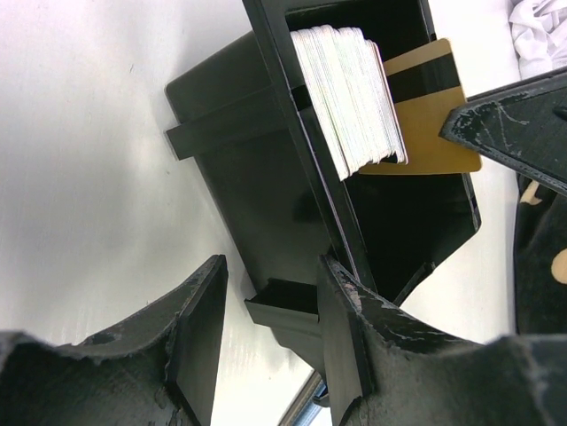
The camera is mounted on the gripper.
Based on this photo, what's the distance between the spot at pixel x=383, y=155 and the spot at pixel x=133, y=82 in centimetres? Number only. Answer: 10.8
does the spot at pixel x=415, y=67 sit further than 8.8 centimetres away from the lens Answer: yes
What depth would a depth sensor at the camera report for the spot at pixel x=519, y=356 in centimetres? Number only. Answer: 3.2
